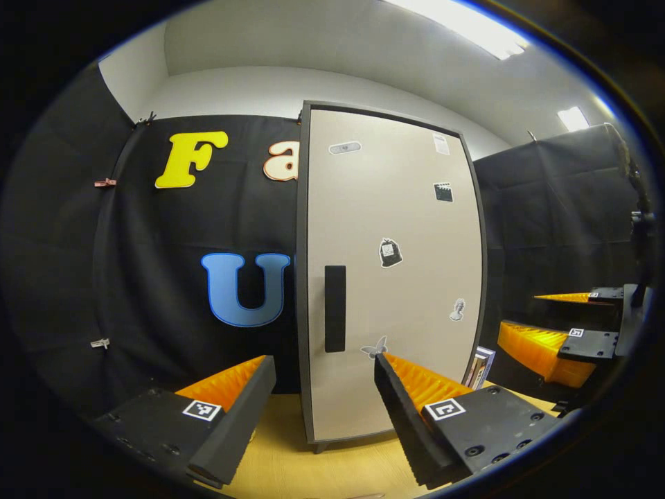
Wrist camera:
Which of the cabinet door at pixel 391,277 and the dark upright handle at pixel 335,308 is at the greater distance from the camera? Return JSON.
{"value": "cabinet door"}

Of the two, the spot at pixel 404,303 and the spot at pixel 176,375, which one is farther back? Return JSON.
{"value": "spot at pixel 176,375"}

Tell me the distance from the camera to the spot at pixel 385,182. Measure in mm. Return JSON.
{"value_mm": 357}

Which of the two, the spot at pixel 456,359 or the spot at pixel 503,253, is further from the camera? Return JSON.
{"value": "spot at pixel 503,253"}

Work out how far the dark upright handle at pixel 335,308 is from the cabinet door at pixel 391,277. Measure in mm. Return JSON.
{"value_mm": 109}

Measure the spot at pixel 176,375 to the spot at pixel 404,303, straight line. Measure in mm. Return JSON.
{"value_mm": 930}

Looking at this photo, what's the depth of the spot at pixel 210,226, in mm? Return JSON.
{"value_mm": 712}

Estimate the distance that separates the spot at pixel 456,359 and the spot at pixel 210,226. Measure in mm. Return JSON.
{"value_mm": 859}

